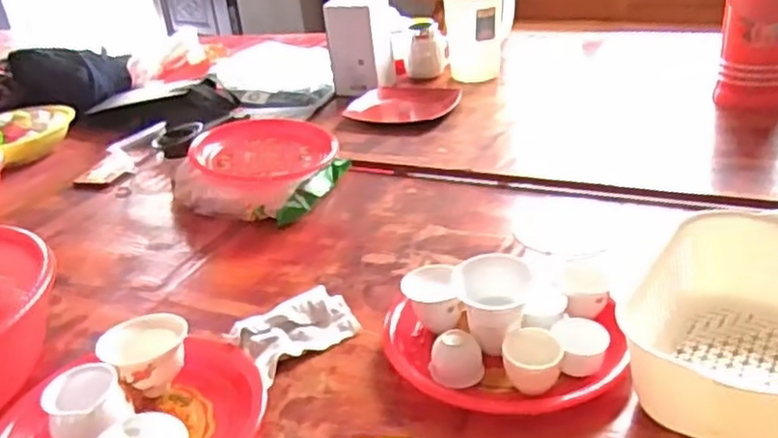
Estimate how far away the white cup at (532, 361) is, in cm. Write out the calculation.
Opposite edges: (532, 327), (532, 395)
Physical span ≈ 6.5 cm
Apparent span = 395 - 327 = 68 px
Focal length ≈ 700 px
Distance = focal length * physical span / apparent span = 700 * 6.5 / 68 = 66.9 cm
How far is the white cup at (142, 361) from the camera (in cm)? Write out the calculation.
Opposite edges: (95, 353), (184, 353)
Physical span ≈ 9.4 cm
Apparent span = 184 - 95 = 89 px
Distance = focal length * physical span / apparent span = 700 * 9.4 / 89 = 73.9 cm
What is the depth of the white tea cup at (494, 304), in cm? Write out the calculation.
Opposite edges: (496, 252), (495, 355)
Physical span ≈ 10.6 cm
Apparent span = sqrt((496 - 495)^2 + (355 - 252)^2) = 103 px
Distance = focal length * physical span / apparent span = 700 * 10.6 / 103 = 72.0 cm
